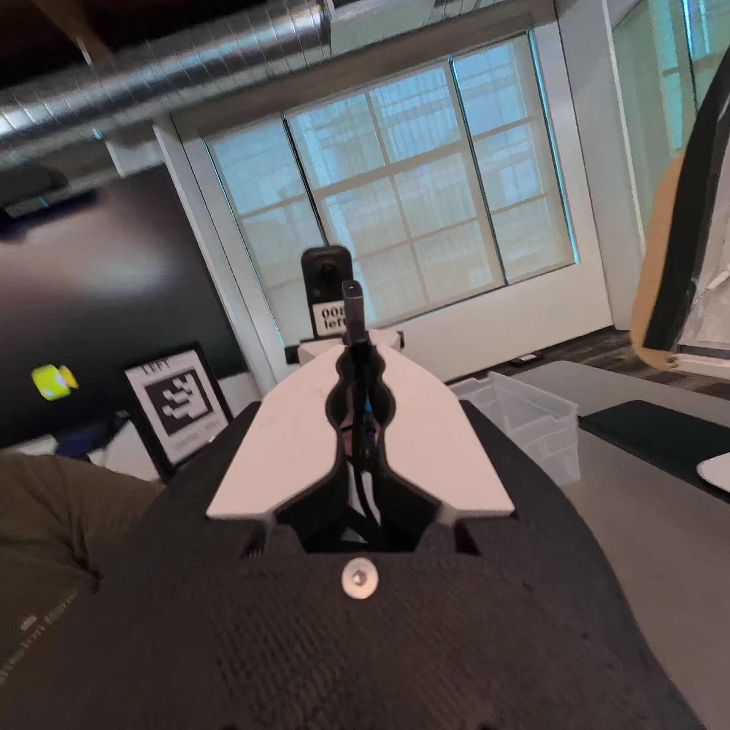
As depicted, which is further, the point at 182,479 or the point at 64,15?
the point at 64,15

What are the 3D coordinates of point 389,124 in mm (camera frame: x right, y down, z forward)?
(220, -2150, 2743)

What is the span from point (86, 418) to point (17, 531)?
1.497m

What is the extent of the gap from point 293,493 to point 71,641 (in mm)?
438

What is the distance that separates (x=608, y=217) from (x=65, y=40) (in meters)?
4.328

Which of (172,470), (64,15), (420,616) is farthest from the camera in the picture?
(64,15)

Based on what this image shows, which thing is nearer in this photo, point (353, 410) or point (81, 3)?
point (353, 410)

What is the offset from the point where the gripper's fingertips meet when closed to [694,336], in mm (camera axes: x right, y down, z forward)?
(320, -20, 152)

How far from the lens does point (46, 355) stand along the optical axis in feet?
4.540

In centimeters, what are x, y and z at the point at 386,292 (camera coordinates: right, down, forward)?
(21.4, -70.9, 299.6)

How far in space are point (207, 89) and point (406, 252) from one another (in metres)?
1.864

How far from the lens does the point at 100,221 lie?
1.309 m

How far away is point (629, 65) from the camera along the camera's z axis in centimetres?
246.1

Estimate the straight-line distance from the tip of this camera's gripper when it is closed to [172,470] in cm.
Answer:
86.4

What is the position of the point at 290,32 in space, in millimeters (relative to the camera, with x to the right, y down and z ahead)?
(-458, -2039, 1878)

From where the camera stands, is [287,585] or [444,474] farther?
[444,474]

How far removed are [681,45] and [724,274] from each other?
14.871 feet

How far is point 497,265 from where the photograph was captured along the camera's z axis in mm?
3008

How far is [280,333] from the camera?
297.0 centimetres

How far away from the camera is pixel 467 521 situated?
0.062 meters

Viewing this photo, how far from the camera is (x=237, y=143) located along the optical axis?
268.1cm

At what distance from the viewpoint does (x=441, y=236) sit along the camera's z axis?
9.656ft

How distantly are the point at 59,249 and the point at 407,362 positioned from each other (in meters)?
1.861

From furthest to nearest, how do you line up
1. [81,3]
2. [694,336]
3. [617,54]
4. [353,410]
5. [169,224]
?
[617,54] → [81,3] → [169,224] → [694,336] → [353,410]

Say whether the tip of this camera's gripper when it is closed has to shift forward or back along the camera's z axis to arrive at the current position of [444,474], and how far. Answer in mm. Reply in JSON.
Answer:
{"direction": "back", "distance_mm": 73}

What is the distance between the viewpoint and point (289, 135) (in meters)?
2.701

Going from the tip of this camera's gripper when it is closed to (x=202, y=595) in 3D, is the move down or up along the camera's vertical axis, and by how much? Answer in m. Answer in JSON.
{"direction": "down", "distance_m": 0.044}
